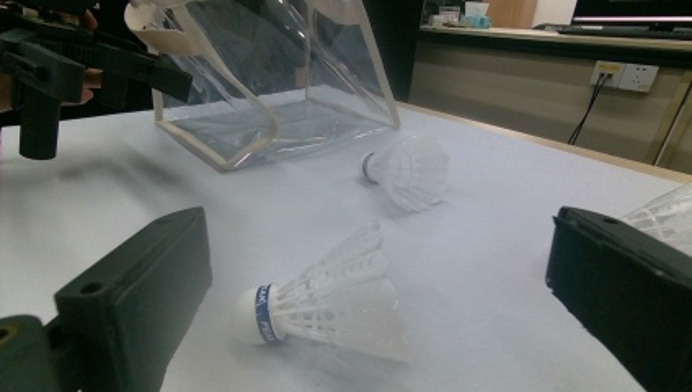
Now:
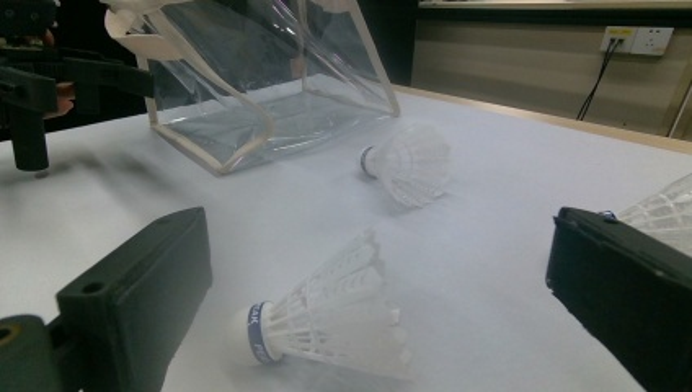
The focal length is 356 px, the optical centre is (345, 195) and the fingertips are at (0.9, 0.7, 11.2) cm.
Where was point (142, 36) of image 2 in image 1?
[162, 31]
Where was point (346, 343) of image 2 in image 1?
[349, 321]
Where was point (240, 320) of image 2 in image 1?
[249, 298]
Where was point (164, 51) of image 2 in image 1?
[182, 46]
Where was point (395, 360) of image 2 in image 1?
[396, 339]
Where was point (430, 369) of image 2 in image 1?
[425, 356]
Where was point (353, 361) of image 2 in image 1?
[354, 340]
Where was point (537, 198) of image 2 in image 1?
[530, 210]
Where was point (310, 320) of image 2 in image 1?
[315, 300]
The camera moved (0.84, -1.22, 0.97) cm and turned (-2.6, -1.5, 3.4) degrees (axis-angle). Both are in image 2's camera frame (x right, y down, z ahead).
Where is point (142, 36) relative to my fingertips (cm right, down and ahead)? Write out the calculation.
In image 1: (162, 31)
Lens distortion: small
With the camera's turn undone = (162, 31) rotated by (2.6, 1.5, -3.4) degrees = (160, 24)
Disparity in x = 160 − 142 = 18 px
Pixels from centre = 160 − 345 = -185 px
Depth = (focal length × move right − pixels from centre × move ahead) / disparity = (356 × 0.84 − (-185) × 0.97) / 18 = (299.04 − (-179.45)) / 18 = 478.49 / 18 = 26.6 cm
Right of the camera ≈ -15.3 cm
Down from the camera ≈ -12.0 cm
From the fingertips = (right, down, depth) − fingertips = (-15.3, -12.0, 26.6) − (0.9, 0.7, 11.2) = (-16.2, -12.7, 15.4) cm
Would closing now pinch that exact spot? no
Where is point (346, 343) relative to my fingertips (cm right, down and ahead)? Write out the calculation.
In image 1: (349, 321)
Lens distortion: small
With the camera's turn undone = (349, 321) rotated by (2.6, 1.5, -3.4) degrees = (365, 302)
Disparity in y = 302 − 343 = -41 px
Pixels from centre = 302 − 195 = 107 px
Depth = (focal length × move down − pixels from centre × move ahead) / disparity = (356 × (-1.22) − 107 × 0.97) / (-41) = (-434.32 − 103.79) / (-41) = -538.11 / (-41) = 13.1 cm
Right of the camera = (x − centre x) × depth / focal length = (346 − 345) × 13.1 / 356 = 0.0 cm
Down from the camera = (y − centre y) × depth / focal length = (343 − 195) × 13.1 / 356 = 5.4 cm
From the fingertips = (right, down, depth) − fingertips = (0.0, 5.4, 13.1) − (0.9, 0.7, 11.2) = (-0.9, 4.7, 1.9) cm
Would closing now pinch that exact spot? no
